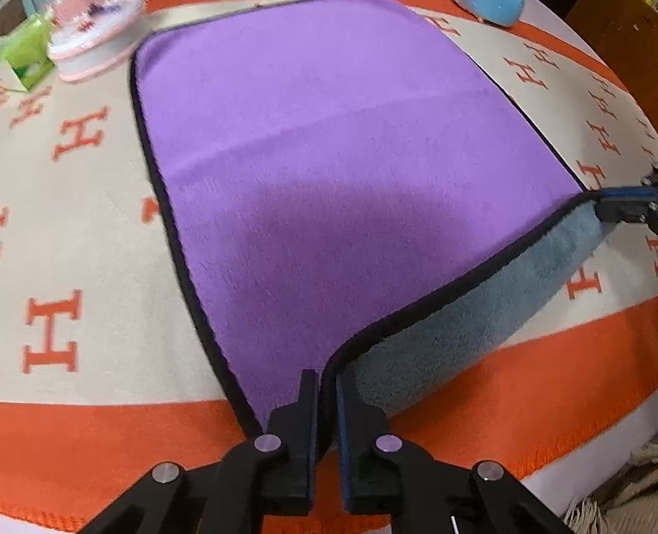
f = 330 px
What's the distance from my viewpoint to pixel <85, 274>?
14.6 centimetres or so.

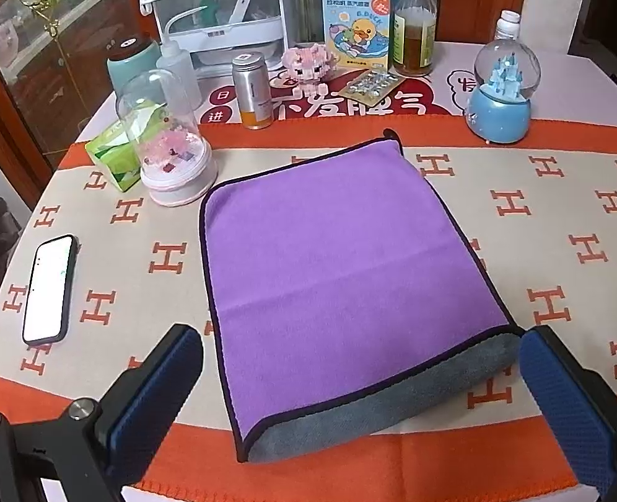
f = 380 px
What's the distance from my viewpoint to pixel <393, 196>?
45.7 centimetres or so.

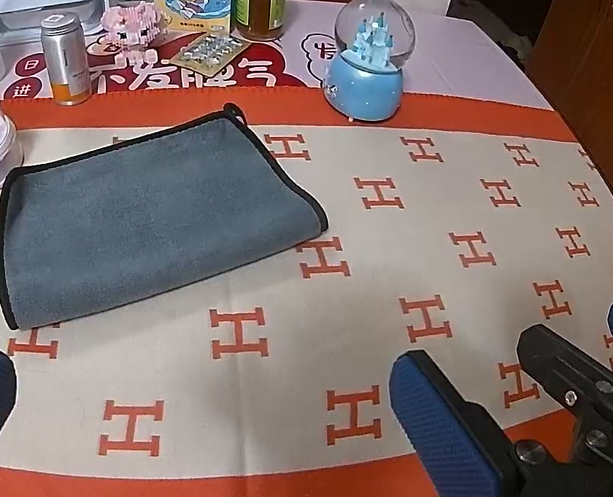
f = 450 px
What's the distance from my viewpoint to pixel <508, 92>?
69.4 centimetres or so.

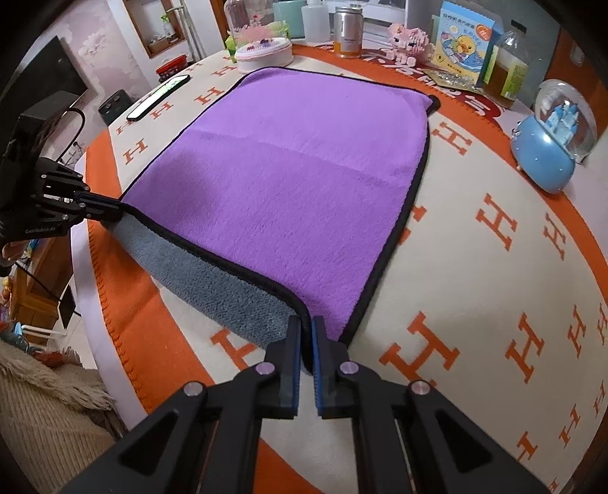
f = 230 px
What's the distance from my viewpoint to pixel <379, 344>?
14.2 centimetres or so.

